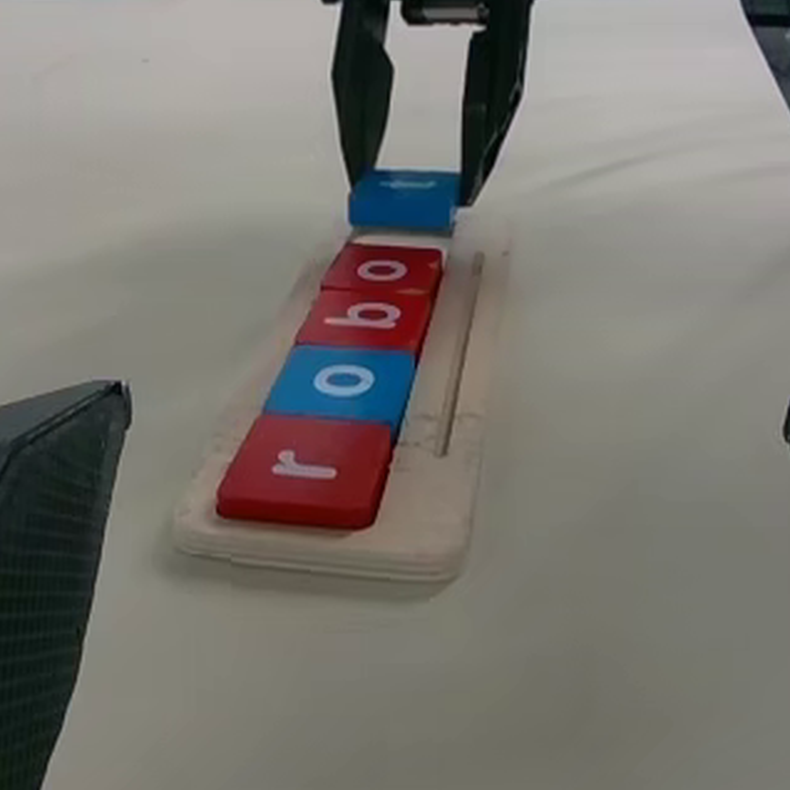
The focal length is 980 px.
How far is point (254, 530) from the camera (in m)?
0.218
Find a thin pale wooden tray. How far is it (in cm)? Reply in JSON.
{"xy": [421, 535], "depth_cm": 21.3}
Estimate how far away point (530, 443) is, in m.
0.248
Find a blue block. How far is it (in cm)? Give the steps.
Pixel: (326, 381)
Edges: (278, 375), (409, 391)
Apparent size = sqrt((409 - 278)^2 + (391 - 375)^2) = 132 px
Physical size: about 3.5 cm
Distance = focal length * physical size / apparent size = 980 * 3.5 / 132 = 26.0 cm
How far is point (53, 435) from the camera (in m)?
0.081
